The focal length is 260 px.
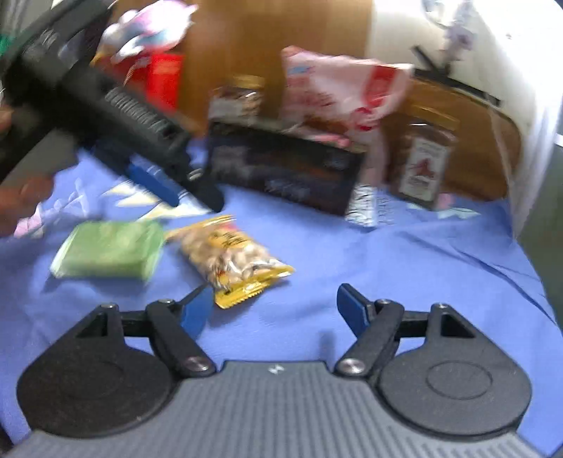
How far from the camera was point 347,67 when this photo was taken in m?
0.381

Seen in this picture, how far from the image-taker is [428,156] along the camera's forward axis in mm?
357

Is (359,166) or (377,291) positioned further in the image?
(359,166)

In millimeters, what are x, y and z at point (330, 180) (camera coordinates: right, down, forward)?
(62, -49, 280)

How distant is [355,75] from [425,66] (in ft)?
0.530

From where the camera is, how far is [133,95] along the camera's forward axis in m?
0.102

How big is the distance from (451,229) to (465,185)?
0.770 feet

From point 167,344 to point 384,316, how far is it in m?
0.071

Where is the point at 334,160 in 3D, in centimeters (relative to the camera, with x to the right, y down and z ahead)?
(6.4, -7.0, 27.0)

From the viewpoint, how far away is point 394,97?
375 mm

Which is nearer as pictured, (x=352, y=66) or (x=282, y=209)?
(x=282, y=209)

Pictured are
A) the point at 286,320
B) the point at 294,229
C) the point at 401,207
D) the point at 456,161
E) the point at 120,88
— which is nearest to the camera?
the point at 120,88

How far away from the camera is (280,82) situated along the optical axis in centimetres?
47.5

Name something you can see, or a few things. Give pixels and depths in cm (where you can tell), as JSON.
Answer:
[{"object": "dark tin box", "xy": [285, 166], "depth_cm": 29.5}, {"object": "big pink snack bag", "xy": [345, 92], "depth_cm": 39.2}, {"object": "clear peanut packet", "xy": [232, 257]}, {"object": "green packet", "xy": [109, 248], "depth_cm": 16.3}, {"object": "red box", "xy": [162, 81], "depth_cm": 44.9}]

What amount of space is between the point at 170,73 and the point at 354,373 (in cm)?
59.8

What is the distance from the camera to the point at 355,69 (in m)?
0.378

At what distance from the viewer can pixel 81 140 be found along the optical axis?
0.391ft

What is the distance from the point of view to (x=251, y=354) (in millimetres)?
138
